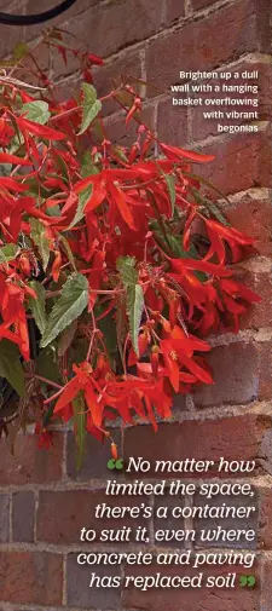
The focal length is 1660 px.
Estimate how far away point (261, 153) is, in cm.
195.5
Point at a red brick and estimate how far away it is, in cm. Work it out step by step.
Pixel: (77, 514)
Opposite edges: (38, 520), (146, 501)
Span in the image = √((146 - 38)² + (520 - 501)²) = 110 px
True span ≈ 14.5 cm
Distance = focal length × true span / span in the image = 1660 × 14.5 / 110 = 218.8 cm
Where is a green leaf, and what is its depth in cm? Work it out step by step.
Pixel: (132, 297)
Opposite edges: (127, 257), (138, 352)
Span in the image = √((138 - 127)² + (352 - 257)²) = 96 px
True span ≈ 9.6 cm
Distance = focal length × true span / span in the image = 1660 × 9.6 / 96 = 166.0 cm
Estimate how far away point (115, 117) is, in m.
2.183
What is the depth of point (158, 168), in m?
1.714
